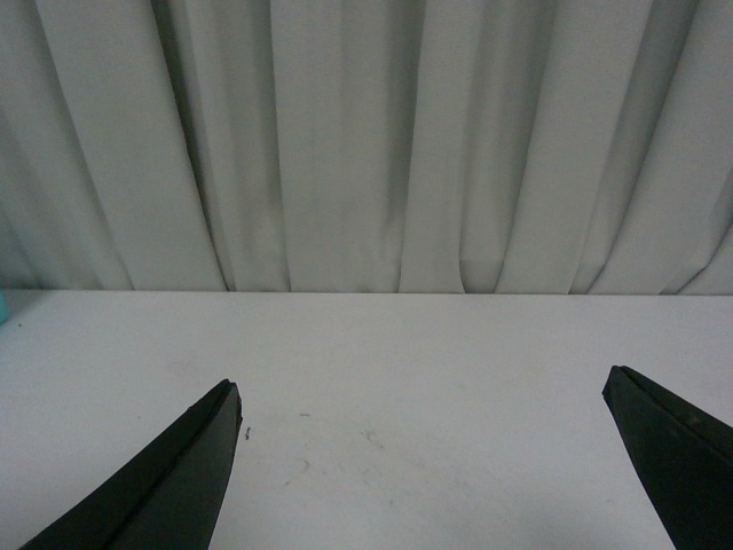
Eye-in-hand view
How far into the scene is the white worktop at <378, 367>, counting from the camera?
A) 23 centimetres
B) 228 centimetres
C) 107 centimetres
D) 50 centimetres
D) 50 centimetres
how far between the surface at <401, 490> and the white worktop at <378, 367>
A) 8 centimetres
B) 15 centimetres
B) 15 centimetres
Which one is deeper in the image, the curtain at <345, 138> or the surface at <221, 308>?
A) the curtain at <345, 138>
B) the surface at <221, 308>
B) the surface at <221, 308>
